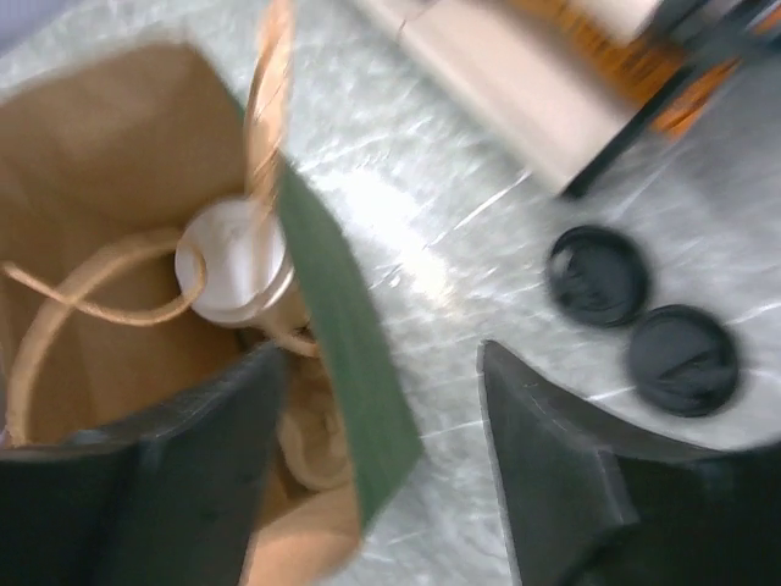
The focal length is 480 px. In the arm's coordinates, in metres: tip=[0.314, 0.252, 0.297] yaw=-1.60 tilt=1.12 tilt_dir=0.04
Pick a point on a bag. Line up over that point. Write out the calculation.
Bag: at (117, 149)
Where the gripper would land: (438, 387)
Error right in the image: about -0.148 m
Error up in the image: about 0.110 m
Image right, in the arm's axes = (cos(yaw), sin(yaw)) = (cos(-1.60), sin(-1.60)) = (-0.029, -1.000)
Image up, in the arm's axes = (-sin(yaw), cos(yaw)) = (1.000, -0.029)
Move = error right * image right + error up * image up = -0.148 * (-0.029, -1.000) + 0.110 * (1.000, -0.029) = (0.114, 0.145) m
Target = tip + move = (0.314, 0.252) + (0.114, 0.145) = (0.428, 0.397) m
Length of the move = sqrt(0.114^2 + 0.145^2) = 0.184 m
Lined up before the move (within 0.02 m)? 0.184 >= 0.02, so no
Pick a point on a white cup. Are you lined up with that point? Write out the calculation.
White cup: at (250, 292)
Where the gripper would land: (438, 387)
Error right in the image: about -0.107 m
Error up in the image: about 0.052 m
Image right, in the arm's axes = (cos(yaw), sin(yaw)) = (cos(-1.60), sin(-1.60)) = (-0.029, -1.000)
Image up, in the arm's axes = (-sin(yaw), cos(yaw)) = (1.000, -0.029)
Move = error right * image right + error up * image up = -0.107 * (-0.029, -1.000) + 0.052 * (1.000, -0.029) = (0.055, 0.105) m
Target = tip + move = (0.314, 0.252) + (0.055, 0.105) = (0.369, 0.357) m
Length of the move = sqrt(0.055^2 + 0.105^2) = 0.119 m
Lined up (within 0.02 m)? 0.119 >= 0.02, so no
